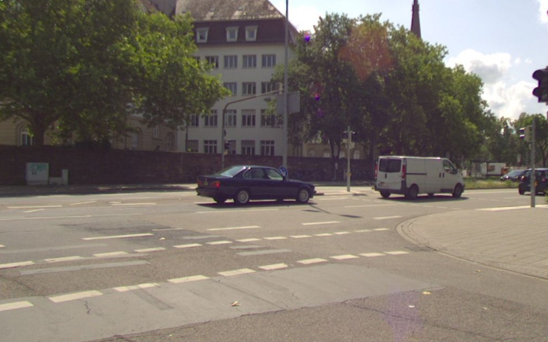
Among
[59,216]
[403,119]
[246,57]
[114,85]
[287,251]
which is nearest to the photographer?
[287,251]

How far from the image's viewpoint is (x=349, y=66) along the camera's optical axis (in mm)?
52349

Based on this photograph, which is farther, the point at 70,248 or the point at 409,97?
the point at 409,97

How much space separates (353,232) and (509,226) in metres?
4.94

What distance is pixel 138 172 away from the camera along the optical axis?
38501mm

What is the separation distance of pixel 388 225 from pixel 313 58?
3878 cm

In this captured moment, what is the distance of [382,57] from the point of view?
2194 inches

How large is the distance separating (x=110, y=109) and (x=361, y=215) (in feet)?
57.6

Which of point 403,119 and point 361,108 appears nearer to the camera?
point 361,108

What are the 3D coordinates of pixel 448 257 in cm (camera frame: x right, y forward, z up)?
(340, 1018, -164)

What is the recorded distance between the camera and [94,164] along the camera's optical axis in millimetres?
36327

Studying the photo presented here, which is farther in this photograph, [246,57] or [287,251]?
[246,57]

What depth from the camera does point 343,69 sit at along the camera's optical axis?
2303 inches

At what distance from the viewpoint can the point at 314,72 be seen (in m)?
53.9

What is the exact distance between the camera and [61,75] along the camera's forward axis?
3079 centimetres

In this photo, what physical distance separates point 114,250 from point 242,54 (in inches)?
2121

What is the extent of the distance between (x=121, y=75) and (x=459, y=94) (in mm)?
48533

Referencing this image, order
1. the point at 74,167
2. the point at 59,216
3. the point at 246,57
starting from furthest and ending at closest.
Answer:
the point at 246,57 → the point at 74,167 → the point at 59,216

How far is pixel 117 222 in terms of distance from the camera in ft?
50.6

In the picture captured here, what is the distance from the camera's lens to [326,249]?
11131 millimetres

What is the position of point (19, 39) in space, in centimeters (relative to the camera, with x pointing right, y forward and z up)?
(-1569, 3450, 796)

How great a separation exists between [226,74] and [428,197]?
1666 inches

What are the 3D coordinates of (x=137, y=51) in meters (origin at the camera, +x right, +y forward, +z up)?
(-8.43, 34.13, 7.29)
